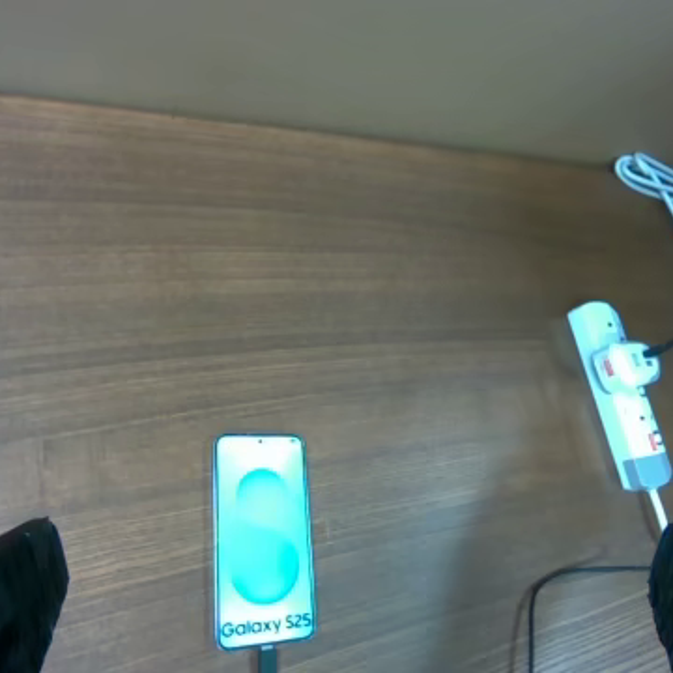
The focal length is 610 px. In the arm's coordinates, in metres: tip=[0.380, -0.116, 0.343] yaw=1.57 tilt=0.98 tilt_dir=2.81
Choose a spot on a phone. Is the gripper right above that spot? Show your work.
Phone: pixel (264, 589)
Spot straight below the gripper: (123, 605)
Gap right in the image ≈ 0.091 m
Gap up in the image ≈ 0.012 m
Image right, in the arm's axes = (cos(yaw), sin(yaw)) = (cos(1.57), sin(1.57)) = (0.001, 1.000)
Image up, in the arm's axes = (-sin(yaw), cos(yaw)) = (-1.000, 0.001)
Move = gap right × image right + gap up × image up = 0.091 × (0.001, 1.000) + 0.012 × (-1.000, 0.001) = (-0.012, 0.091) m
Goal = tip + move = (0.380, -0.116) + (-0.012, 0.091) = (0.368, -0.025) m
Length of the move = √((-0.012)² + 0.091²) = 0.092 m
Lined up (within 0.02 m)? 0.092 ≥ 0.02, so no
